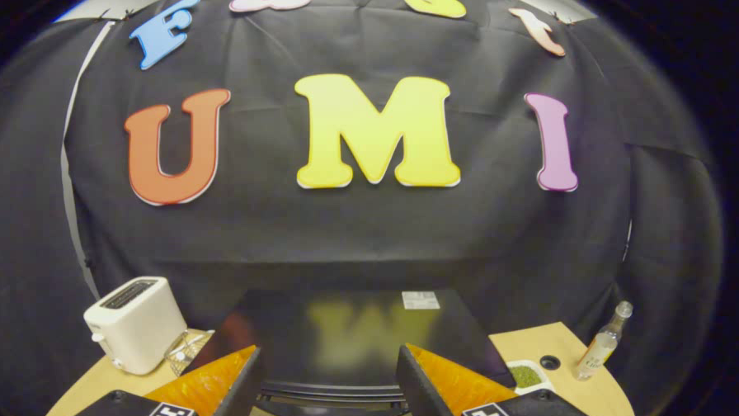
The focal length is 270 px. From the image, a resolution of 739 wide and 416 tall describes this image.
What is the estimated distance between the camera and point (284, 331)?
25.7 cm

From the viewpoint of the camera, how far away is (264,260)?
527mm

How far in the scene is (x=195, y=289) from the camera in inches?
20.08

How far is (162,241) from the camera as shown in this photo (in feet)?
1.61

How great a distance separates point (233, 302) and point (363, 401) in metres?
0.48

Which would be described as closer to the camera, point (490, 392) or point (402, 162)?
point (490, 392)

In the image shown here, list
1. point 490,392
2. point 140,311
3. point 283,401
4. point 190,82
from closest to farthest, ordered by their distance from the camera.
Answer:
point 490,392, point 283,401, point 140,311, point 190,82

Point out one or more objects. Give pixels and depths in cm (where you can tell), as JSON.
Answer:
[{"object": "black cap", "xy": [548, 361]}, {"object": "toaster oven", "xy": [336, 330], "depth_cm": 26.6}, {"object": "white pop-up toaster", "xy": [134, 324], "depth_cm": 28.4}, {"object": "clear bottle", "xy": [604, 342]}]

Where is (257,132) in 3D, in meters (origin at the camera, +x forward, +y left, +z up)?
(0.513, 0.229, 0.194)

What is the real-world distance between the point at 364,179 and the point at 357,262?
19.6 centimetres

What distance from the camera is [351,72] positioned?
0.53m

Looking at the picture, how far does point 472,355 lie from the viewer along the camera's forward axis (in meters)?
0.22

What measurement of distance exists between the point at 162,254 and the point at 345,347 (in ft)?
1.79

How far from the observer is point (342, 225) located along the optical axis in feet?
1.78

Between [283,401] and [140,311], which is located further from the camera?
[140,311]

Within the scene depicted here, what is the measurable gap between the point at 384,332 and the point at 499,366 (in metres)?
0.14

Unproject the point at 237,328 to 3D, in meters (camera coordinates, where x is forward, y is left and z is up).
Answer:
(0.253, 0.153, -0.160)

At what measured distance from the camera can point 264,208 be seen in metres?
0.52
